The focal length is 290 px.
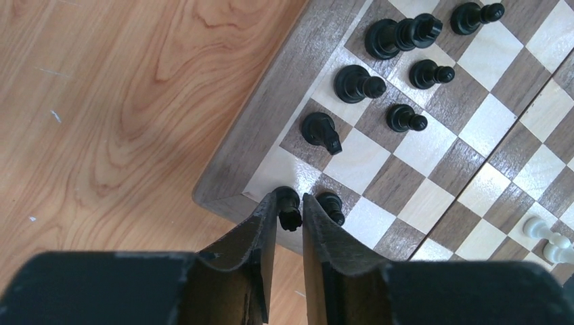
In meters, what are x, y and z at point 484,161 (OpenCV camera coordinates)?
(0.123, -0.003, 0.185)

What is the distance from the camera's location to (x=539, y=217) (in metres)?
0.208

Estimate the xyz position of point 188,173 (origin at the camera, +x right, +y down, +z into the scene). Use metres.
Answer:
(-0.063, 0.005, 0.179)

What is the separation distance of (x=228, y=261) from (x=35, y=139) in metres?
0.157

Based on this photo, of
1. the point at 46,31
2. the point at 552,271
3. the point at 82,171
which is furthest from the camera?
the point at 552,271

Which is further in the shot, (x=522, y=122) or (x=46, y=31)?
(x=522, y=122)

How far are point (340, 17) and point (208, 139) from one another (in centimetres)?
9.9

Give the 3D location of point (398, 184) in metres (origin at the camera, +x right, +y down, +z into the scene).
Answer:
(0.065, 0.012, 0.178)

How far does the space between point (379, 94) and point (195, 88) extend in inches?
3.98

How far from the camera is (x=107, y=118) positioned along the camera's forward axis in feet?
0.529

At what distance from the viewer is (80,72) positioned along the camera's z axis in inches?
6.01

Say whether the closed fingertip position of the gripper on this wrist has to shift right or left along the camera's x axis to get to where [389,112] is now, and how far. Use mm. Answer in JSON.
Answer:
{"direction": "right", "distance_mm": 55}

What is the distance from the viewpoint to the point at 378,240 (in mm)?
188

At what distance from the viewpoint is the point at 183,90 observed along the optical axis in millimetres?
164

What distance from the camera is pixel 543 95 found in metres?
0.178

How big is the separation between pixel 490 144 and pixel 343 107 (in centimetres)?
10.1

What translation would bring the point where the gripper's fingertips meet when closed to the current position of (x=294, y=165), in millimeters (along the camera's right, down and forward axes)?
(3, -17, 14)

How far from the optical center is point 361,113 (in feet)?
0.528

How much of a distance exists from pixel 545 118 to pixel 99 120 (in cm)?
26.9

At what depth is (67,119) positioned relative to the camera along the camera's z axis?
0.158 meters

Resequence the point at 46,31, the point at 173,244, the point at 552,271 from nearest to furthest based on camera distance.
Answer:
1. the point at 46,31
2. the point at 173,244
3. the point at 552,271

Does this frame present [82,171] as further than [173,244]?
No

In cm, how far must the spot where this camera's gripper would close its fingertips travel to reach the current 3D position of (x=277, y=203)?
0.7

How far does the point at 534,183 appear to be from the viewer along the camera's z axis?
0.648 ft

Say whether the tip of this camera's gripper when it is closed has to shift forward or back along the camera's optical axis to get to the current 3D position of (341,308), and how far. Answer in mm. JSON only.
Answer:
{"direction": "back", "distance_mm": 94}

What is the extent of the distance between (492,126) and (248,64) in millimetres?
152

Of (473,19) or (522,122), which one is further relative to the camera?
(522,122)
